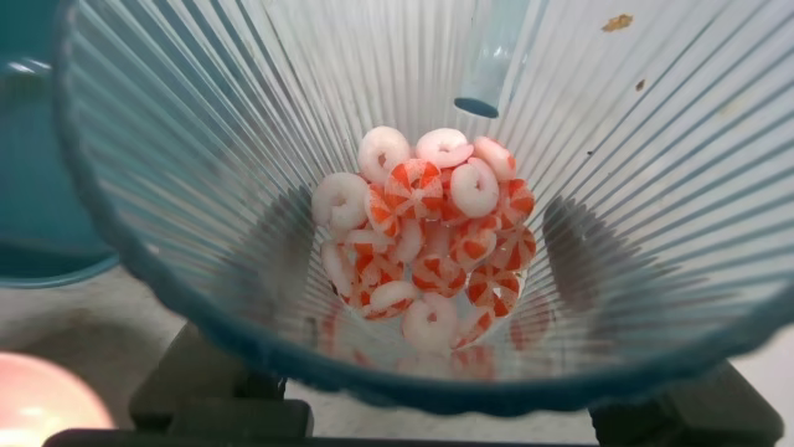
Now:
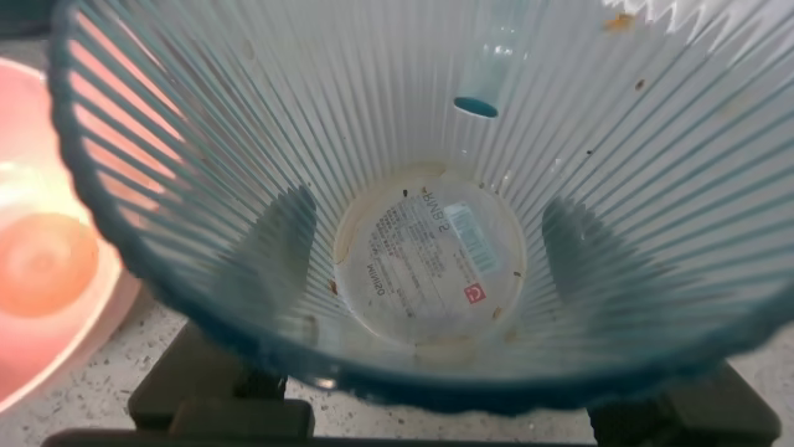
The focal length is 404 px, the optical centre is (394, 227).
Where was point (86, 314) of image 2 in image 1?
out of view
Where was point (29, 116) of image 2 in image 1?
[62, 401]
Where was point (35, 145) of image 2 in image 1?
[54, 407]
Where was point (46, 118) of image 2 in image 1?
[74, 405]
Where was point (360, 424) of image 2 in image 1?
out of view
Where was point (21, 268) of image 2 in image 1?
out of view
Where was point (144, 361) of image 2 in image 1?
out of view
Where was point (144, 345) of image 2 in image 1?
out of view
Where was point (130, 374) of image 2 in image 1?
out of view
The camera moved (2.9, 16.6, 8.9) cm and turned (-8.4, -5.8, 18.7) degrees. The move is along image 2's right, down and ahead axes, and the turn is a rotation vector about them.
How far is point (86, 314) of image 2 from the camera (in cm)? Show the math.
In image 1: out of view, so can't triangulate
Depth: about 20.0 cm
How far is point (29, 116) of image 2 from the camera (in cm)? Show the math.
In image 1: (62, 401)
Lens distortion: small
Corrected for the turn = (62, 401) rotated by (8.4, 5.8, -18.7) degrees = (196, 404)
Disparity in y = 404 - 116 = 288 px
Pixels from centre = 404 - 227 = 177 px
Depth = (focal length * move down - pixels from centre * move ahead) / disparity = (404 * 16.6 - 177 * 8.9) / 288 = (6706.4 - 1575.3) / 288 = 5131.1 / 288 = 17.8 cm
